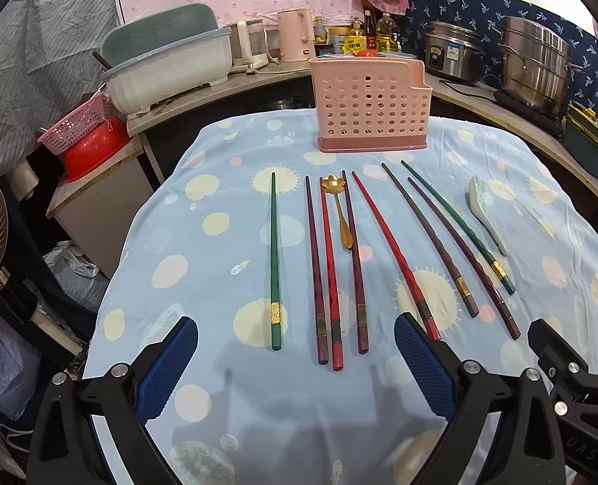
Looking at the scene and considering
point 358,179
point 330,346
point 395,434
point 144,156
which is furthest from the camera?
point 144,156

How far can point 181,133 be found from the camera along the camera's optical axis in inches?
24.25

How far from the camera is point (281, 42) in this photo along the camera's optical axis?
0.809m

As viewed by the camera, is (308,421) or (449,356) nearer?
(449,356)

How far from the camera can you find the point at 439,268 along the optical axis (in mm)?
217

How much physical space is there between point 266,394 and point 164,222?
251mm

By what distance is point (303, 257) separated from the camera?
242mm

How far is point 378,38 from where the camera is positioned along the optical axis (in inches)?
34.56

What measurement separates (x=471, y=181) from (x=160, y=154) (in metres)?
0.736

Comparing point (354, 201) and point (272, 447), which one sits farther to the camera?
point (354, 201)

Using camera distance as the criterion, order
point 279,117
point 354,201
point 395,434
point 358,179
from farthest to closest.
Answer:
point 279,117, point 358,179, point 354,201, point 395,434

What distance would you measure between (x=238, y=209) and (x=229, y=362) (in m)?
0.184

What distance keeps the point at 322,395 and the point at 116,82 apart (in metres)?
0.797

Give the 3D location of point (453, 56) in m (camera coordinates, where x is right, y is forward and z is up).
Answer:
(0.614, 0.637, 0.733)

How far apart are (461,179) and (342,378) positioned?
31.2cm

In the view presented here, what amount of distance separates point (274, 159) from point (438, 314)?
307mm

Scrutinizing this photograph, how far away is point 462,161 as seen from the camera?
1.104 ft

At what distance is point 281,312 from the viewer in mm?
204

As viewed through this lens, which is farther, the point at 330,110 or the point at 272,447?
the point at 330,110

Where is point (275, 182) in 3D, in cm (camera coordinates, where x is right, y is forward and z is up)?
(-3.1, 32.9, 8.1)

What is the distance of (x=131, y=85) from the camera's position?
465mm

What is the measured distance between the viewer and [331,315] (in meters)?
0.197

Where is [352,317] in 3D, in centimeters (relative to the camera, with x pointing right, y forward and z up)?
(4.4, 19.5, -6.1)
